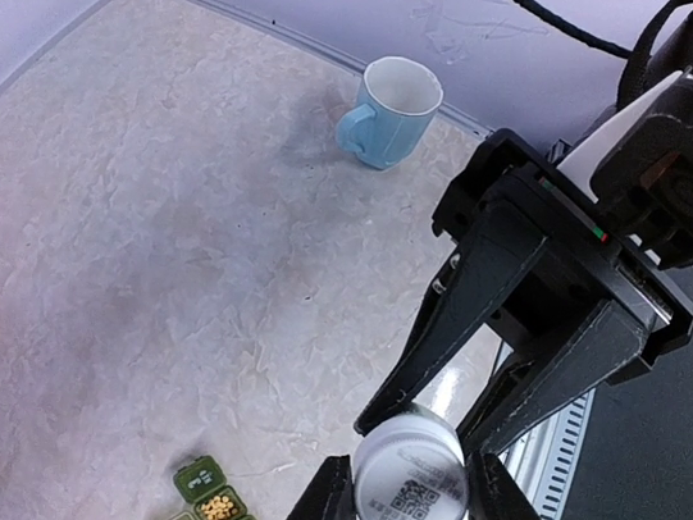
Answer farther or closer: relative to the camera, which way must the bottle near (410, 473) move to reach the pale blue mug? farther
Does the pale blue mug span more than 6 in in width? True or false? false
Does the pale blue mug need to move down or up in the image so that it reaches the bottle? down
